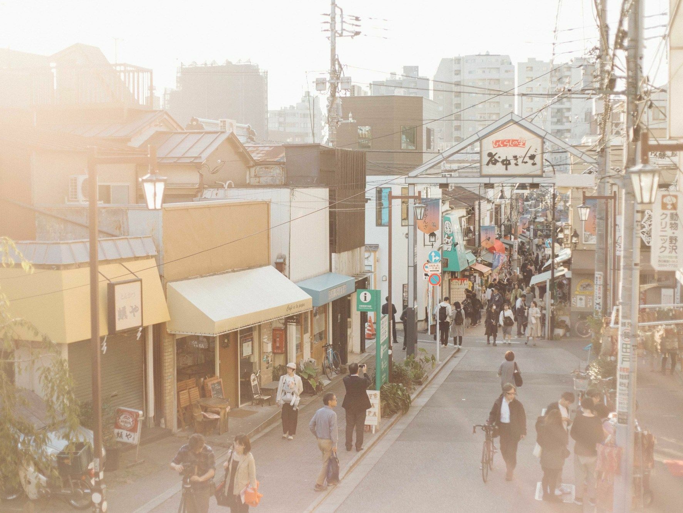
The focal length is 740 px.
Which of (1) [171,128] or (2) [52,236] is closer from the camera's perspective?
(2) [52,236]

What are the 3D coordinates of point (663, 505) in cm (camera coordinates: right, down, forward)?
(463, 357, 1076)

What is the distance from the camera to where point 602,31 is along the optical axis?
37.8ft

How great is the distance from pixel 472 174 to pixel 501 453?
36.9m

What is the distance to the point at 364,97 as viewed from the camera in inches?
1957

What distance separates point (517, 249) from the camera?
221 feet

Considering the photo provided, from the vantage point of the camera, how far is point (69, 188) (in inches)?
689

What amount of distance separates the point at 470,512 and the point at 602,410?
8.62ft

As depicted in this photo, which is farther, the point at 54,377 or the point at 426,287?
the point at 426,287

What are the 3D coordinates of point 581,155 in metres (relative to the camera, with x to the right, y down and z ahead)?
(7.83, -3.29, 24.41)

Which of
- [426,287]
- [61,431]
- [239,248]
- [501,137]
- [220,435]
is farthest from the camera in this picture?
[426,287]

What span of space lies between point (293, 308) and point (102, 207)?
547cm

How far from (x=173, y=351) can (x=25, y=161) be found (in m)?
5.51

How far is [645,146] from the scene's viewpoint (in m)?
8.59

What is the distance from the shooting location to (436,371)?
933 inches

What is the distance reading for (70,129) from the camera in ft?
76.5

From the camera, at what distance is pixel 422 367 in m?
21.7

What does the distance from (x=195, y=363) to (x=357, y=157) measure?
41.8 feet

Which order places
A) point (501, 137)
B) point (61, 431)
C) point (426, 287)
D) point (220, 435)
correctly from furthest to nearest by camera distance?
point (426, 287) → point (501, 137) → point (220, 435) → point (61, 431)

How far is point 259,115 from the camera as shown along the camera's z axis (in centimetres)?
7681

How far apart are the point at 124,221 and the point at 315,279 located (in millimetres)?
8342

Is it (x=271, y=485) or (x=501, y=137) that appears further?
(x=501, y=137)

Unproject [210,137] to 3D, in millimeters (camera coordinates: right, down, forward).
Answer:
(-4132, -3721, 23295)
